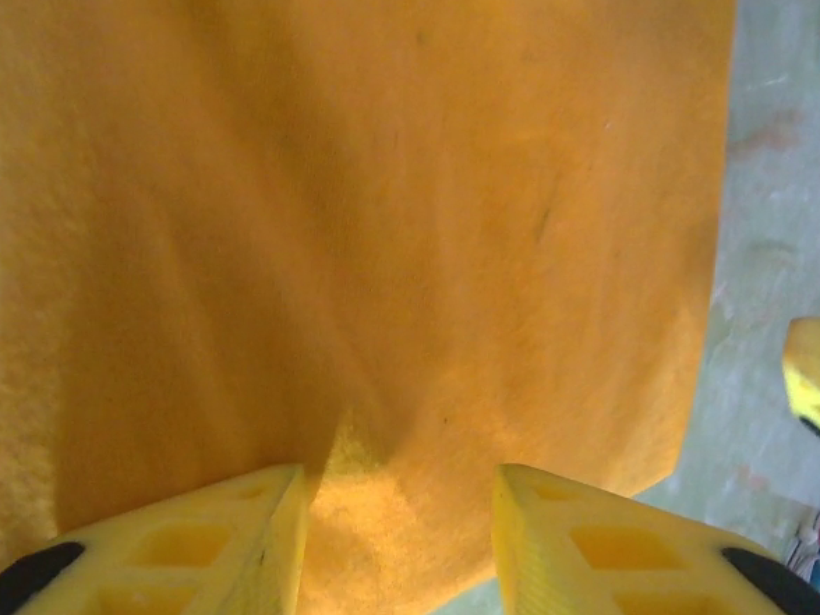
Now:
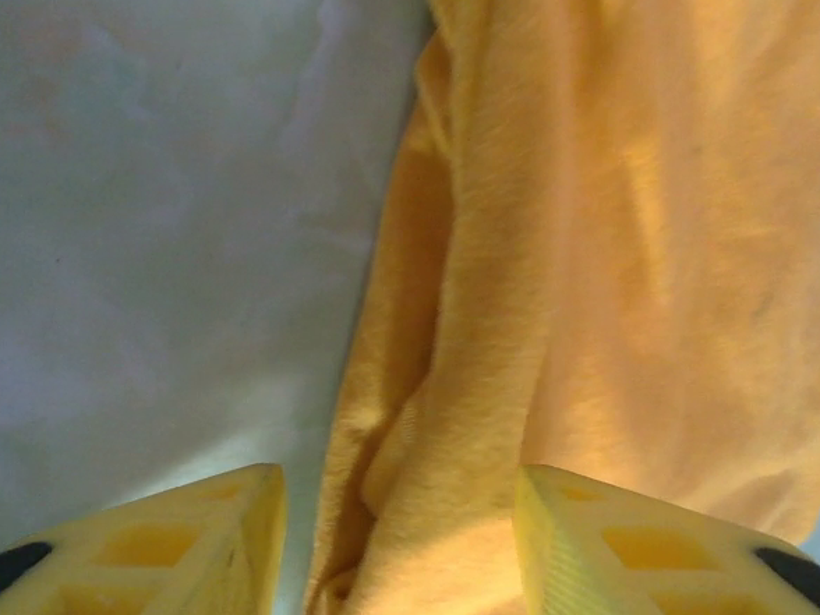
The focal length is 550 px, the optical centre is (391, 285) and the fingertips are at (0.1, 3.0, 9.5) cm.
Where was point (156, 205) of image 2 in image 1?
out of view
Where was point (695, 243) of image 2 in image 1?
[441, 154]
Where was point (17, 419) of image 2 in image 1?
out of view
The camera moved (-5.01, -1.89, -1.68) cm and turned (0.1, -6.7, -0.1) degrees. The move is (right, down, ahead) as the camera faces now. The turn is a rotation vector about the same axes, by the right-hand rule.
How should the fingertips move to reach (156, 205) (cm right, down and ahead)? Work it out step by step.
In image 1: out of view, so can't triangulate
Depth ≈ 9.3 cm
Right of the camera = (x − centre x) × depth ÷ focal length = (156 − 391) × 9.3 ÷ 550 = -4.0 cm
Down from the camera = (y − centre y) × depth ÷ focal length = (205 − 285) × 9.3 ÷ 550 = -1.4 cm
From the fingertips = (right, down, depth) − fingertips = (-4.0, -1.4, 9.3) − (0.1, 3.0, 9.5) = (-4.1, -4.4, -0.2) cm
Is that point where the fingertips would close? no
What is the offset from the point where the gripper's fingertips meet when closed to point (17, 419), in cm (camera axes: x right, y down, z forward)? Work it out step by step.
In image 1: out of view, so can't triangulate
Depth ≈ 8.6 cm
Right of the camera = (x − centre x) × depth ÷ focal length = (17 − 391) × 8.6 ÷ 550 = -5.8 cm
Down from the camera = (y − centre y) × depth ÷ focal length = (419 − 285) × 8.6 ÷ 550 = 2.1 cm
From the fingertips = (right, down, depth) − fingertips = (-5.8, 2.1, 8.6) − (0.1, 3.0, 9.5) = (-5.9, -0.9, -0.9) cm
Is that point where the fingertips would close? no
